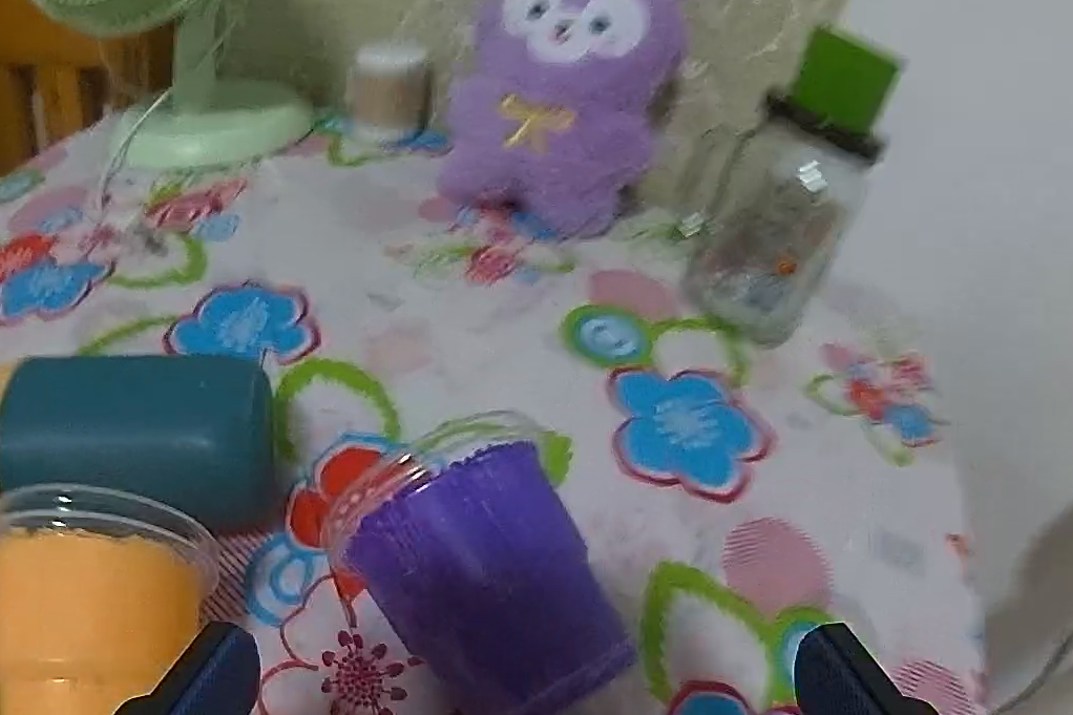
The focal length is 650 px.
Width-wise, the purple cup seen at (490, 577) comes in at 59 mm.
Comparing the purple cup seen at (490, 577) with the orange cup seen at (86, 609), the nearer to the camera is the orange cup.
